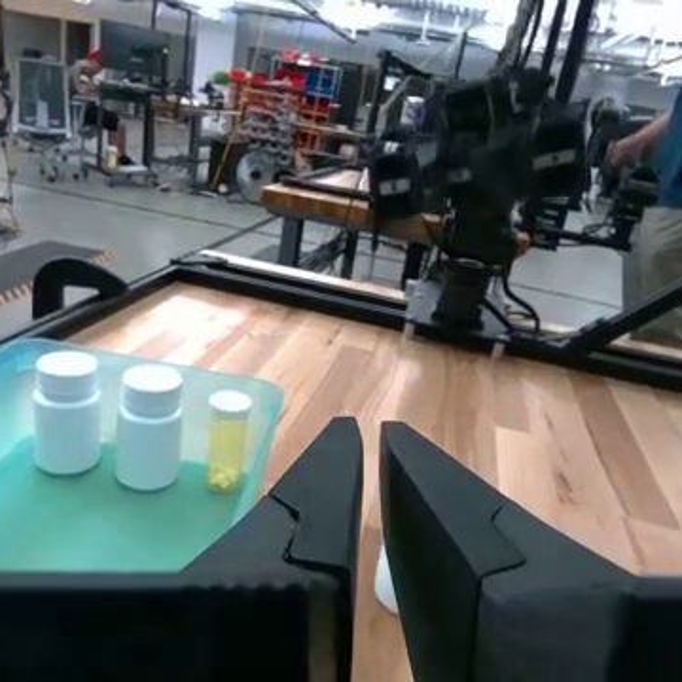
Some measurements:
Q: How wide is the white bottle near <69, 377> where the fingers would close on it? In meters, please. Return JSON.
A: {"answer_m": 0.037}
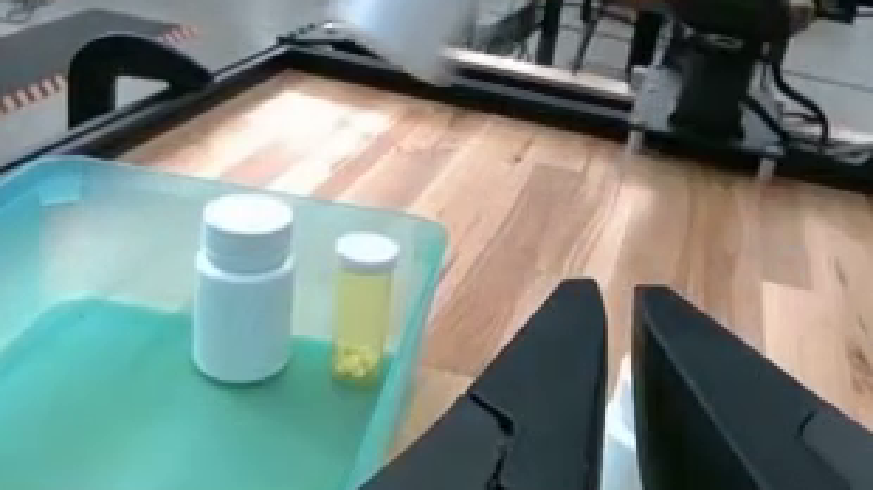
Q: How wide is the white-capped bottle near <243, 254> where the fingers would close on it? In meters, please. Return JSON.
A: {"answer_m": 0.037}
